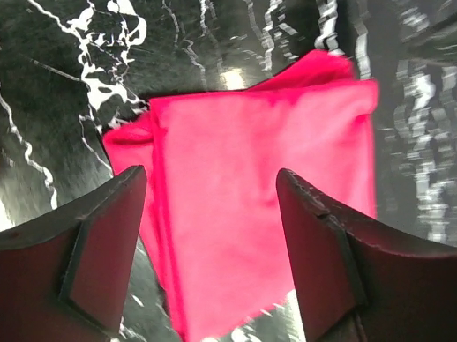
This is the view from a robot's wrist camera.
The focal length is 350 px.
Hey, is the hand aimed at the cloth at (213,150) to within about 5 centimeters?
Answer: No
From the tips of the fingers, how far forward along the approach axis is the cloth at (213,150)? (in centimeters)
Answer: 8.1 centimeters
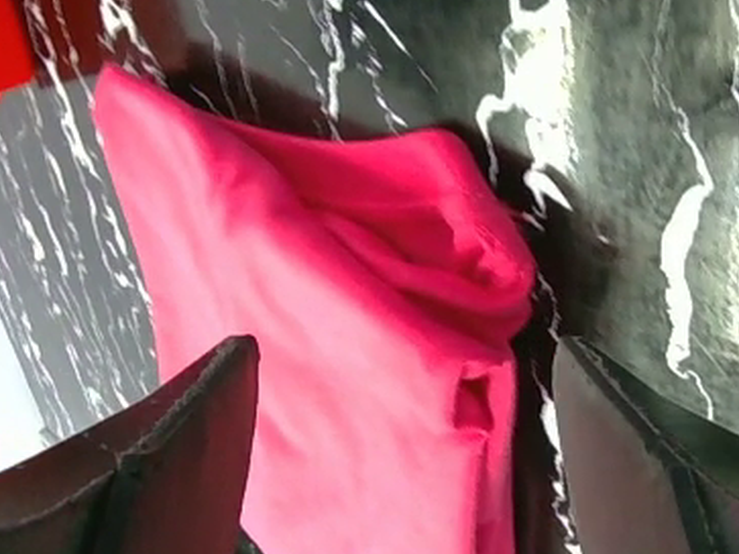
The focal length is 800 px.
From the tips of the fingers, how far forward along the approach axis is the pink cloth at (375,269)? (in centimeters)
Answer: 4.6 centimeters
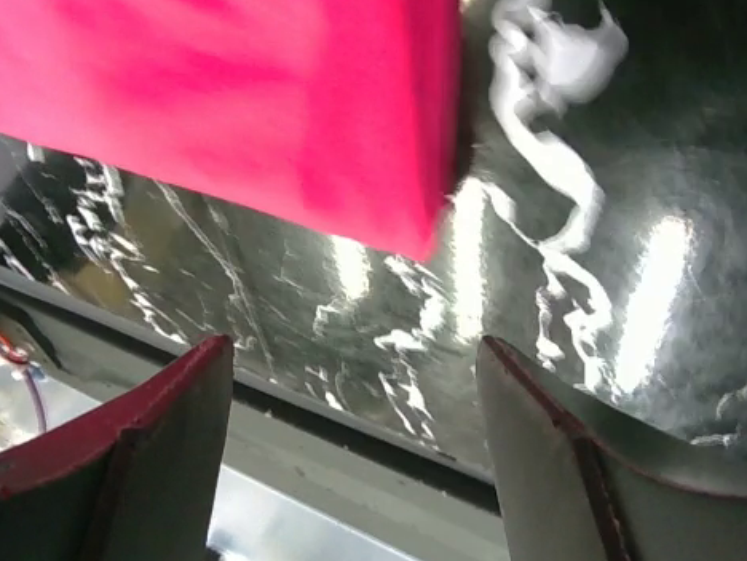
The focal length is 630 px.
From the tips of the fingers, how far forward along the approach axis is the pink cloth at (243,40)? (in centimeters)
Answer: 6.1 centimeters
